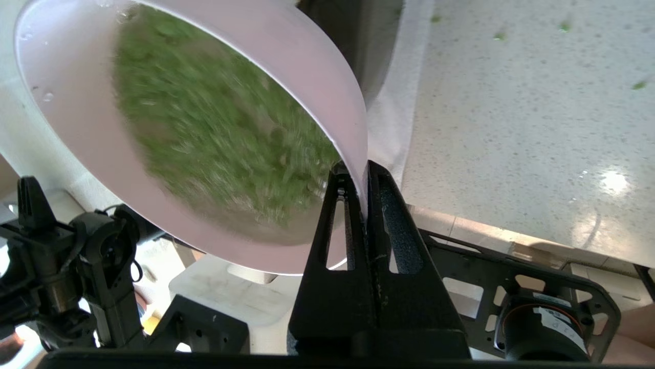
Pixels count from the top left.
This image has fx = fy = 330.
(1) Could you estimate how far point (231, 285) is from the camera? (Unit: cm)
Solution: 35.6 cm
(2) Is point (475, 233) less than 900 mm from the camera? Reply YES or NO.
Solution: YES
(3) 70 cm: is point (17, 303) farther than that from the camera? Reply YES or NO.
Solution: NO
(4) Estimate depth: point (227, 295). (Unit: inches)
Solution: 13.5 in
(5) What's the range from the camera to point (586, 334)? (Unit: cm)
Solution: 40.6 cm
